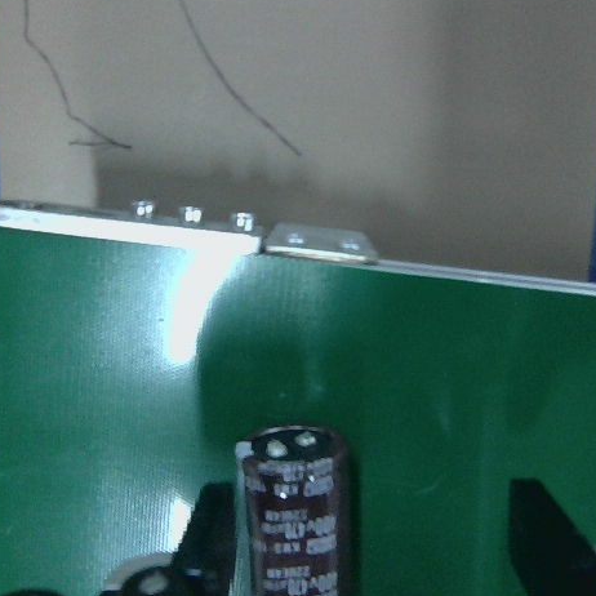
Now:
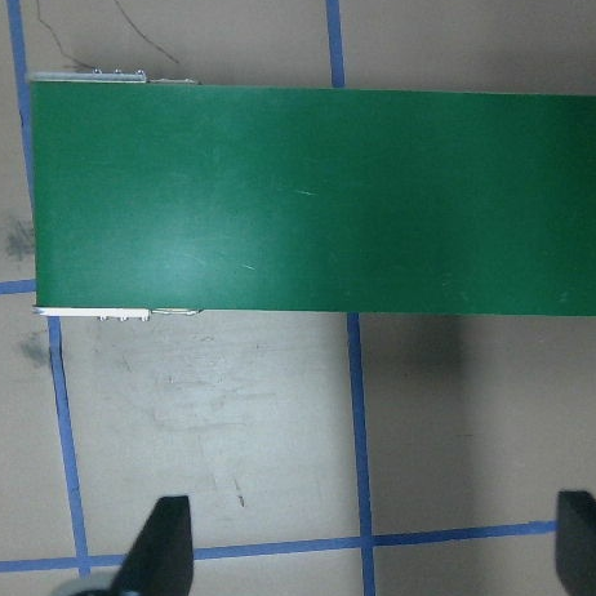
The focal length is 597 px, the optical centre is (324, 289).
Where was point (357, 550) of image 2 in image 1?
out of view
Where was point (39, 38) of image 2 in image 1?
[24, 78]
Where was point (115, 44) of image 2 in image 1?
[177, 107]
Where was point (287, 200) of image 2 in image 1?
hidden
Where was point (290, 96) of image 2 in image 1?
[583, 313]
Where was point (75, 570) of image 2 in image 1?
out of view
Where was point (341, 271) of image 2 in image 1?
out of view
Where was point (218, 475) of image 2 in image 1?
out of view
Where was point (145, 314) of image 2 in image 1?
out of view
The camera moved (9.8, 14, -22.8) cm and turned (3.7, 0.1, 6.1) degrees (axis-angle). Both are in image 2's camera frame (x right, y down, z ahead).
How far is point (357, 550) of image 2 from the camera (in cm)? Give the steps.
Match in image 1: out of view, so can't triangulate
Depth ≈ 50.9 cm
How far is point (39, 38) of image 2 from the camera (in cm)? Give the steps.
Match in image 1: (24, 78)
Lens distortion: small
Without the rotation = (24, 78) rotated by (-3.7, -0.1, -6.1) degrees = (10, 152)
Shift in y = 152 - 38 = 114 px
Pixels from centre = 152 - 289 = -137 px
Depth = (focal length · move down - pixels from centre · move ahead) / shift = (597 · 14 - (-137) · (-22.8)) / 114 = (8358 - 3123.6) / 114 = 5234.4 / 114 = 45.9 cm
